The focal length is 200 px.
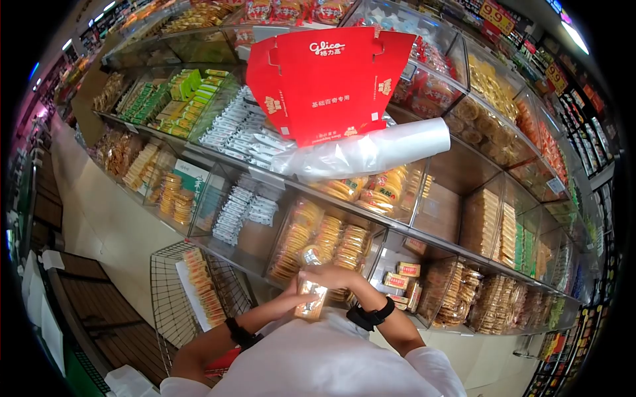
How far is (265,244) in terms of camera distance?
2.419ft

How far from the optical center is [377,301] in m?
0.359

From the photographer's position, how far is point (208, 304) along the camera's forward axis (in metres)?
0.731

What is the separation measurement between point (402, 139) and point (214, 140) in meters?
0.466

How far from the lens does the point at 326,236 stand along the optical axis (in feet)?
2.171

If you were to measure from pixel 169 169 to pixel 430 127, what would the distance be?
101.4cm

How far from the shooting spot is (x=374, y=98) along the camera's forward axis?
1.218ft

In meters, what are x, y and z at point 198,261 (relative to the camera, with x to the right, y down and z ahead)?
(-0.539, 0.266, 0.789)

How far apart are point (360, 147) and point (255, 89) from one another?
247 millimetres

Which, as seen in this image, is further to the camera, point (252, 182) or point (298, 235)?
point (252, 182)

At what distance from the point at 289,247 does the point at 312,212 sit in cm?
13.8

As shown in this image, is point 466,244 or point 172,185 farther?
point 172,185

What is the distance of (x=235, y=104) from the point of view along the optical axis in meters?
0.543

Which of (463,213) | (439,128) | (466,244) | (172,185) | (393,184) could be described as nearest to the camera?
(439,128)

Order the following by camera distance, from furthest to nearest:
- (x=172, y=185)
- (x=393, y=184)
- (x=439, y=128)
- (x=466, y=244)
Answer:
(x=172, y=185), (x=466, y=244), (x=393, y=184), (x=439, y=128)

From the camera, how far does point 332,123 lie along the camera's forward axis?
411mm

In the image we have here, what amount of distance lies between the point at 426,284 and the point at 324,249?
1.644ft

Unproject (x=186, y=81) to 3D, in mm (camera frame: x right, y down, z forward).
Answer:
(-456, -426, 509)

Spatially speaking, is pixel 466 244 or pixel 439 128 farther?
pixel 466 244

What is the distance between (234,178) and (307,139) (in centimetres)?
45.6

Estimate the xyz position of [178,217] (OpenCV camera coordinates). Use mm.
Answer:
(-548, 59, 676)

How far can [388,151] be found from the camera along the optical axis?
1.325ft

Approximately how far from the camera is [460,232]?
60.3cm
